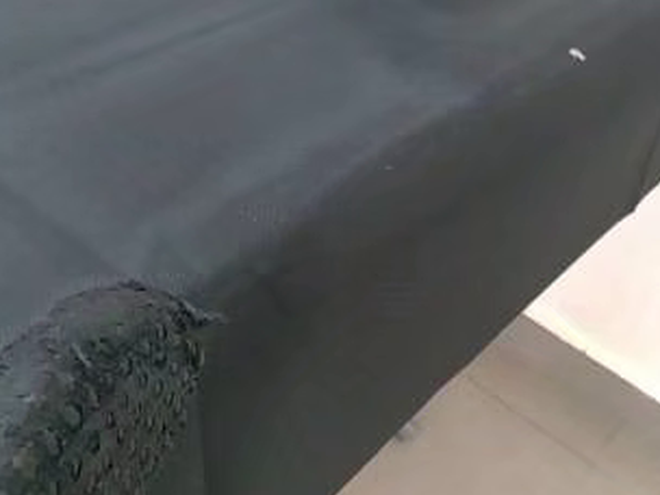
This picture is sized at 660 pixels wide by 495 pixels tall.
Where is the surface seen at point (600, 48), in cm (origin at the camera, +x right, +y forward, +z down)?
(8.5, 27.2, -6.2)

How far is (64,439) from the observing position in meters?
0.070

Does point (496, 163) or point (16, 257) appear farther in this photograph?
point (496, 163)

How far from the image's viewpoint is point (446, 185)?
228 mm

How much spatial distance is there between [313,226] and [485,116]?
0.218 feet

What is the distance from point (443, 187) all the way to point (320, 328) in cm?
5.0

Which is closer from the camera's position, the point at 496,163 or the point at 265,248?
the point at 265,248

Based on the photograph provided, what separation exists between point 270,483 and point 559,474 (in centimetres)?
78.9

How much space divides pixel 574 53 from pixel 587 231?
88 mm

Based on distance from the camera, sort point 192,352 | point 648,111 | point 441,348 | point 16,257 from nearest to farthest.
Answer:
point 192,352 < point 16,257 < point 441,348 < point 648,111

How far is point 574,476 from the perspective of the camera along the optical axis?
0.942 metres

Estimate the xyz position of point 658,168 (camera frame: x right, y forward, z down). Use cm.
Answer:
(13.9, 36.6, -3.3)

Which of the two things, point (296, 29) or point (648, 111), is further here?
point (648, 111)

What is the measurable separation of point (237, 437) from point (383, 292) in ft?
0.170

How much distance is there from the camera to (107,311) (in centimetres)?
8.7

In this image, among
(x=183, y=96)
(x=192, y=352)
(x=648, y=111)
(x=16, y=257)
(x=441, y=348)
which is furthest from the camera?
(x=648, y=111)

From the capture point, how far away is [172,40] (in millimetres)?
234

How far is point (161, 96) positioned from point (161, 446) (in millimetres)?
137

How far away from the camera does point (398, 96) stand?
0.229 meters

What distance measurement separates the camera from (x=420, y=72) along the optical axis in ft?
0.782

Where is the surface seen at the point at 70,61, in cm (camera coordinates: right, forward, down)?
(-6.3, 22.1, -4.5)

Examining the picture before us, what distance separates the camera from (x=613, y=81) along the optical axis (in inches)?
11.24

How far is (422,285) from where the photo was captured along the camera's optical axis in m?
0.240
